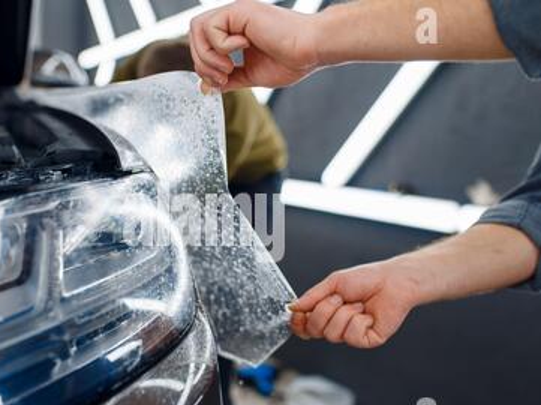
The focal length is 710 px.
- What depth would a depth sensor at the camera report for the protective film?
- 27.4 in
